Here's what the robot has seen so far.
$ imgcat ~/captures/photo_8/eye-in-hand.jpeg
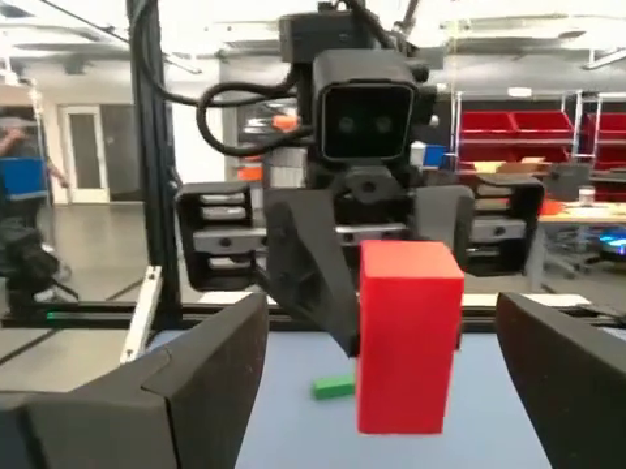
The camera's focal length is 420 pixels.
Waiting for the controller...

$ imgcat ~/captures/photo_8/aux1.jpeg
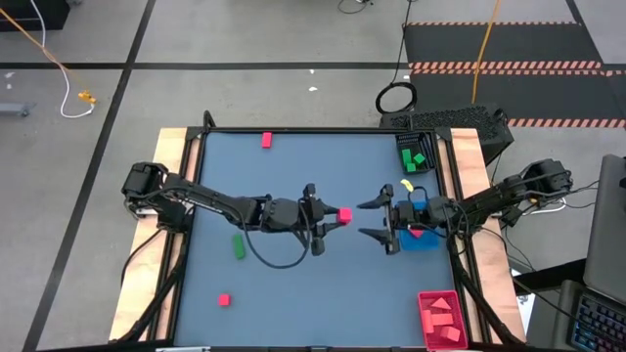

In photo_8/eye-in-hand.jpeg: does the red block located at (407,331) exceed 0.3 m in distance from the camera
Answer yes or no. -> no
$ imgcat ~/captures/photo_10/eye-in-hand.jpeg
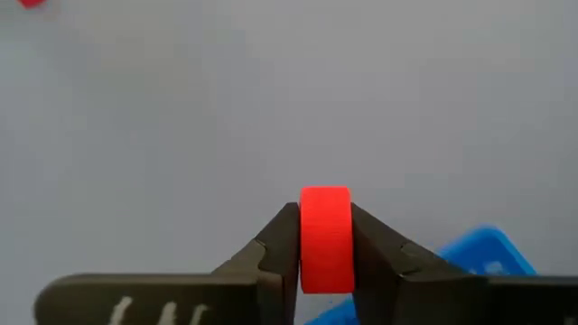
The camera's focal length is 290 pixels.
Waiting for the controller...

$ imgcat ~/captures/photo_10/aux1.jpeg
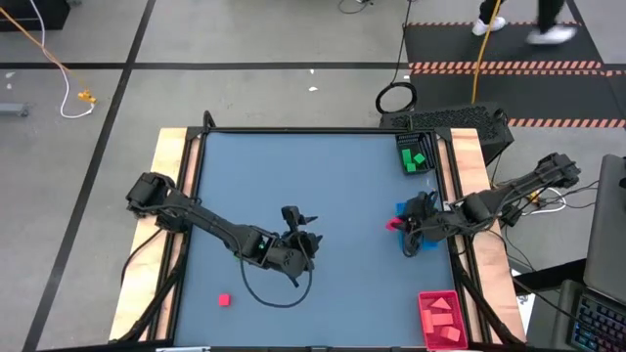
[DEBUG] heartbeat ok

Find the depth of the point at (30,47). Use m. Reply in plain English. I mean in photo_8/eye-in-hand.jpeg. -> Its depth is about 4.28 m.
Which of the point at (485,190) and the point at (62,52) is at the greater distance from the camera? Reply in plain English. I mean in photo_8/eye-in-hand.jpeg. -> The point at (62,52), I'd say.
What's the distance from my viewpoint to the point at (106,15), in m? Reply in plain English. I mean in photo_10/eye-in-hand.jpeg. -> Roughly 0.38 m.
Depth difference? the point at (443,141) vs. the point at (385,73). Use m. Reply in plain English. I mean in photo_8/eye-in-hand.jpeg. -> I'd say 3.68 m.
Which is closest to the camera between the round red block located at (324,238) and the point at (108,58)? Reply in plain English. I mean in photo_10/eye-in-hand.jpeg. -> The round red block located at (324,238), it seems.
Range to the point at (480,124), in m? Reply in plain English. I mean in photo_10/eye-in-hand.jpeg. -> About 0.26 m from the camera.
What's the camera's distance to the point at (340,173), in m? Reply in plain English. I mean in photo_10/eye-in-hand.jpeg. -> Looks like 0.26 m.
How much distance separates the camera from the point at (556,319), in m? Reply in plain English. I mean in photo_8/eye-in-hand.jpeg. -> Around 0.08 m.
